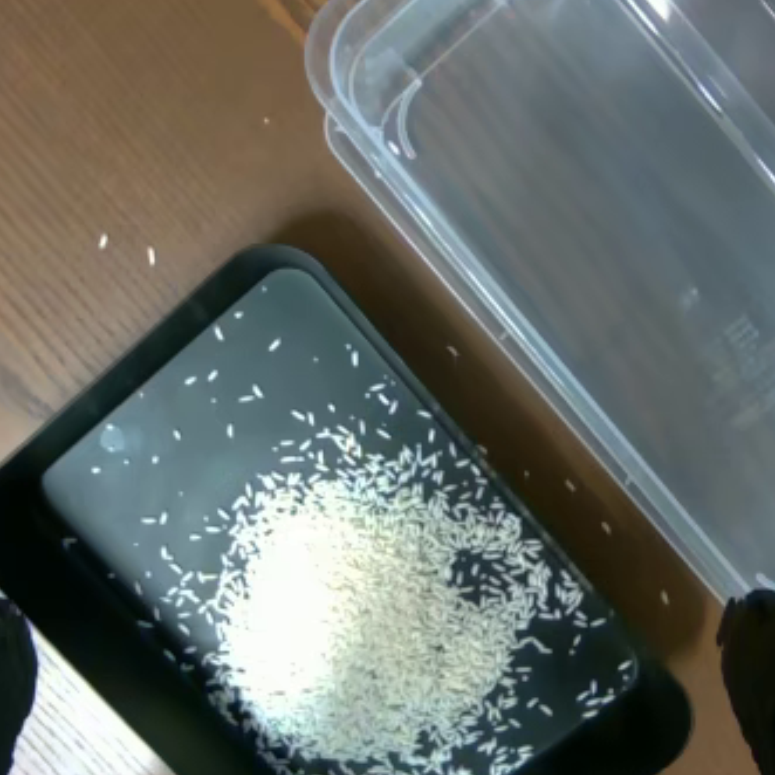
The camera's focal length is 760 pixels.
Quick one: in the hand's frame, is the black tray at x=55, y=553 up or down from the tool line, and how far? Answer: Down 0.156 metres.
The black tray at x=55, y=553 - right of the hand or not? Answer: nope
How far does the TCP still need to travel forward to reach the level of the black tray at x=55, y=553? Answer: Approx. 0.201 metres.
